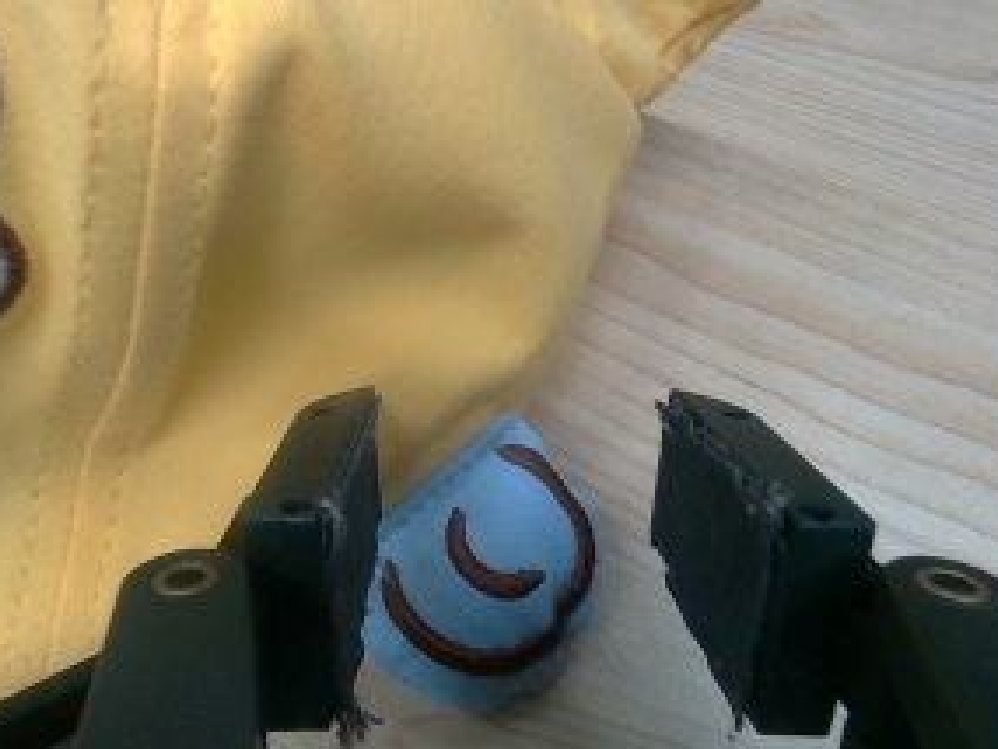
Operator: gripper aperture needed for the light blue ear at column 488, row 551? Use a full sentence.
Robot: The light blue ear at column 488, row 551 is roughly 0.043 meters across.
